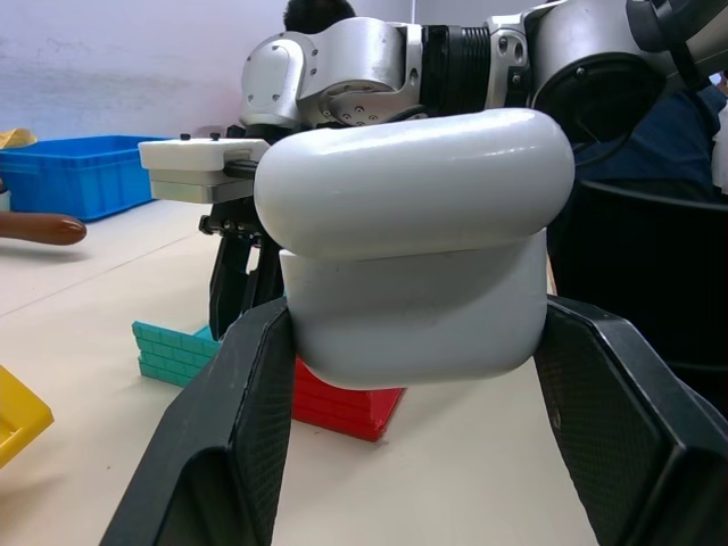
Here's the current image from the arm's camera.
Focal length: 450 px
Side to side, the width of the white case located at 416,243 is about 4.9 centimeters.
The picture puts the white case located at 416,243 at a depth of 7.6 centimeters.
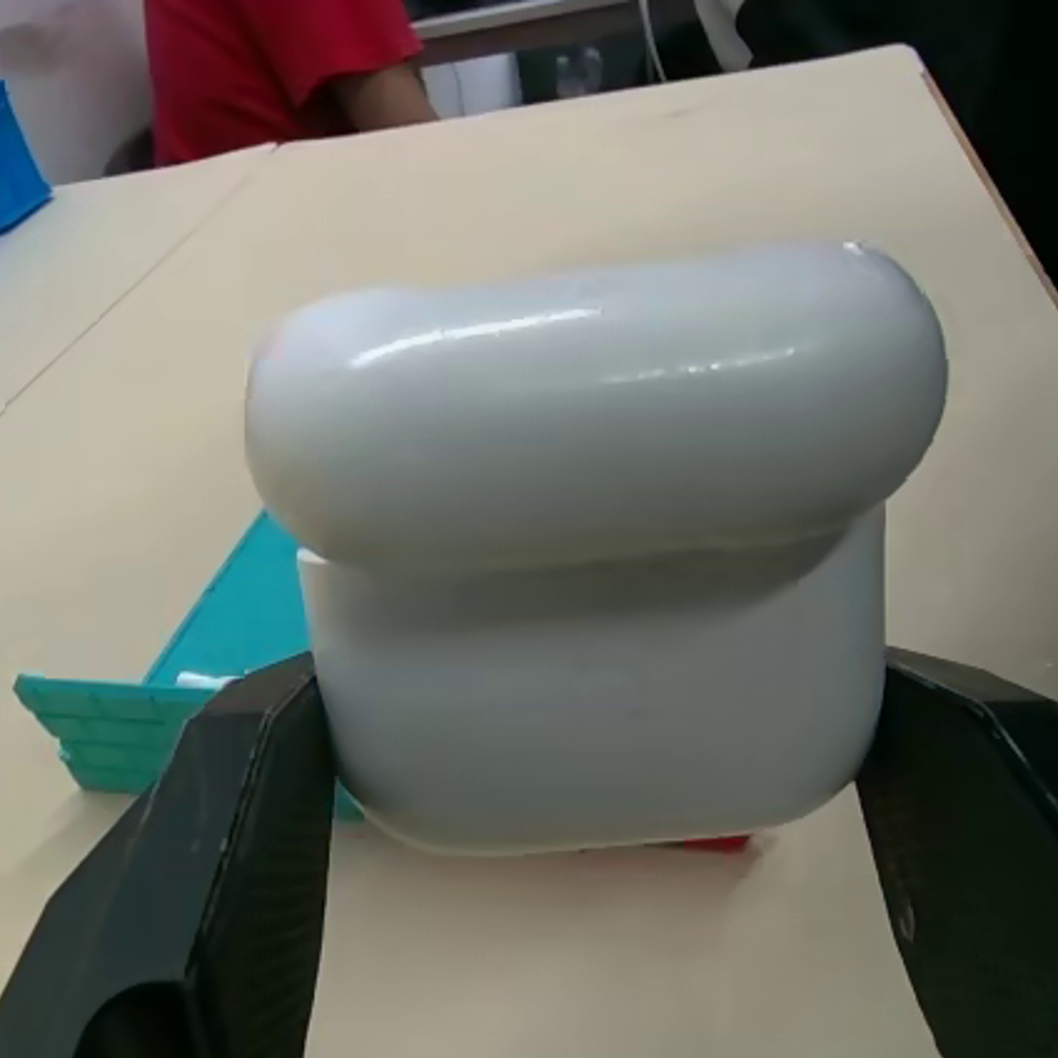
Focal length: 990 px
Side to side, the width of the case located at 597,562 is about 4.8 centimeters.
The picture puts the case located at 597,562 at a depth of 7.7 centimeters.
